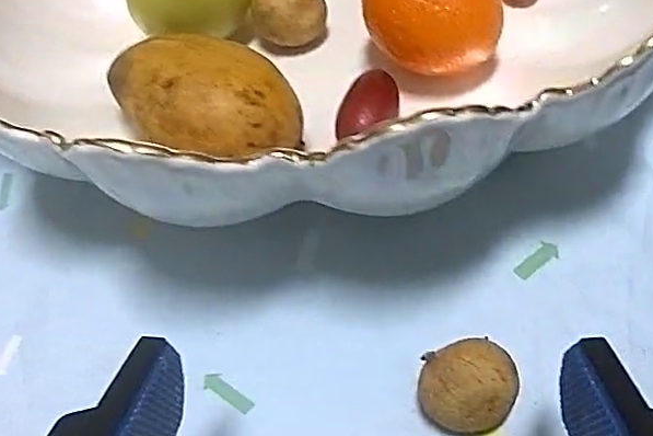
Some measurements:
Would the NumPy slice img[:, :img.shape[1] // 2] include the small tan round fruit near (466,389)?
No
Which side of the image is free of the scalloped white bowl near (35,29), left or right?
Right
